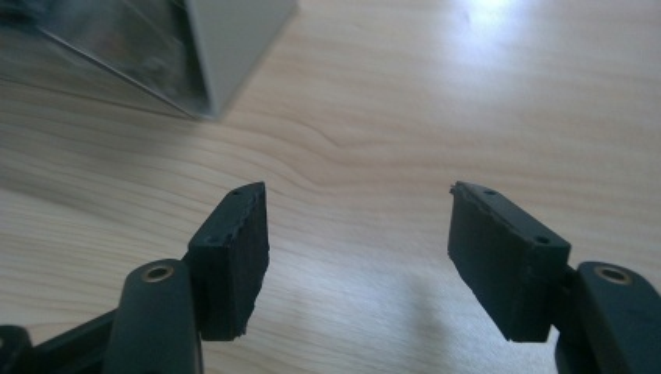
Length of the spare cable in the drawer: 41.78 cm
At what distance from the camera does the box @ (226, 47) appear? Tell me briefly.
Maybe 0.180 m.
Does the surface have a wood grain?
Yes, it does.
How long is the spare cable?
41.78 cm
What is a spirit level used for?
It is used to check whether a surface is level or upright.
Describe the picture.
Two dark gripper fingers are open above a light wood-grain surface, with part of a grey box-like object at the upper left.
Tell me the distance between the box @ (226, 47) and the surface at (27, 225). Tell me briefly.
I get 0.129 m.
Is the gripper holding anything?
No, there is nothing between its fingers.
